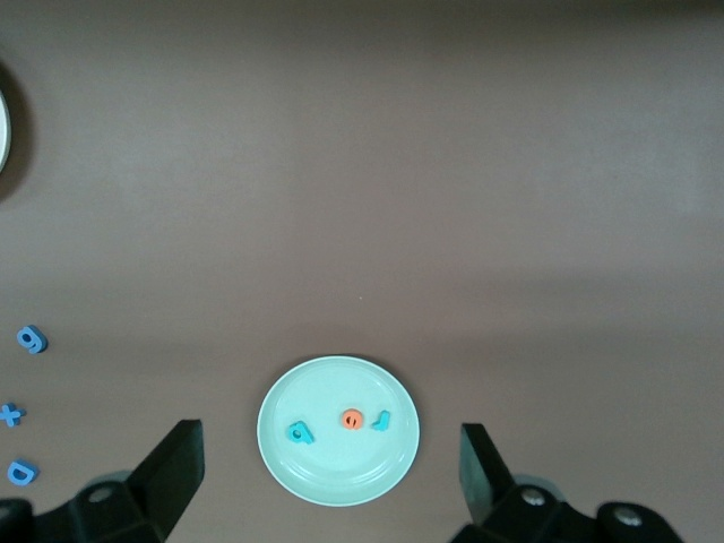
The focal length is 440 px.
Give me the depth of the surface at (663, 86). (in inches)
19.4 inches
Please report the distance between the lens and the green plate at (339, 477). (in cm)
56.3 centimetres
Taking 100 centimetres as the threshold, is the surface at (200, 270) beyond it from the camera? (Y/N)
N
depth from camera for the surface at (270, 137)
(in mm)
505 millimetres
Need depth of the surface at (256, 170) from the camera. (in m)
0.511 metres
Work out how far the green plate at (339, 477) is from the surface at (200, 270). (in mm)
317 millimetres
